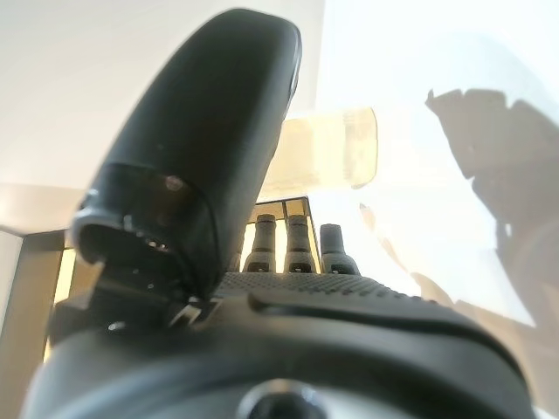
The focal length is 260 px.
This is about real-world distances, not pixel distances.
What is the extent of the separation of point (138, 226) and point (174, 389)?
0.032 metres

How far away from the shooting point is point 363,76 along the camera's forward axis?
0.175 metres

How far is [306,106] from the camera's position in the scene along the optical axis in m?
0.387

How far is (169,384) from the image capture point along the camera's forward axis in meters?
0.051

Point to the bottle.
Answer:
(341, 161)

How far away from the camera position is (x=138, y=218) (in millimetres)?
52

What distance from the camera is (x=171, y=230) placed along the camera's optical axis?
0.171 ft

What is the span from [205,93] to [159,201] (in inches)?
1.05

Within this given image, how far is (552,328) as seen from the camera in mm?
71

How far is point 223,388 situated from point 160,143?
0.163 ft

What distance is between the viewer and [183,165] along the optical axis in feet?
0.176

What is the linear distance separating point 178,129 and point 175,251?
0.026 m

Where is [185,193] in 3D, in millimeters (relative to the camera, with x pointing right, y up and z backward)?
(-15, 3, -53)

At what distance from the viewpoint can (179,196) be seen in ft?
0.173

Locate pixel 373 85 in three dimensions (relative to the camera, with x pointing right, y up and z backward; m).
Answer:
(0.071, 0.076, -0.163)
